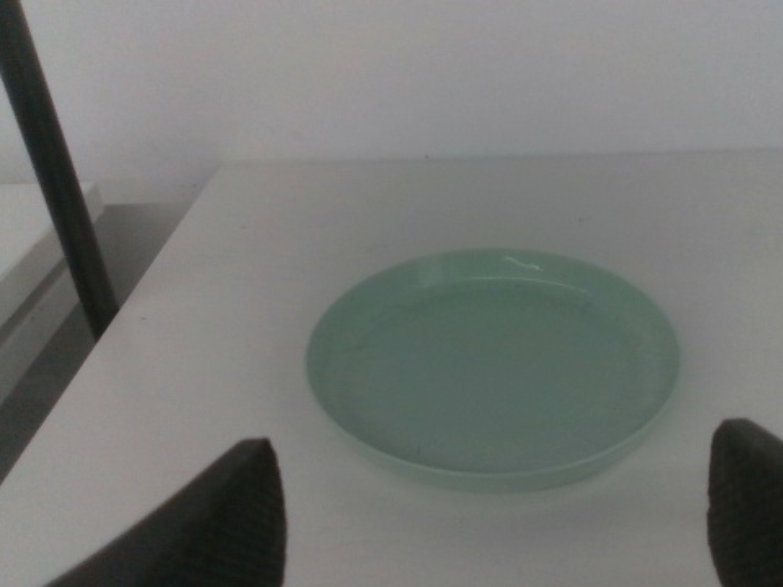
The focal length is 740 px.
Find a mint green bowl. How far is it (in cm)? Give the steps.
Location: (495, 351)
Opposite edges: (307, 370), (677, 370)
Span in the image = 677 - 307 = 370 px
Physical span ≈ 18.3 cm
Distance = focal length × physical span / span in the image = 740 × 18.3 / 370 = 36.6 cm
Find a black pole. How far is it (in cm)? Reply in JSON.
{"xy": [62, 211], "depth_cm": 40.5}
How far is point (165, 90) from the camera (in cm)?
60.2
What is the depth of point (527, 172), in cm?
61.4
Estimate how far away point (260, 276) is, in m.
0.474
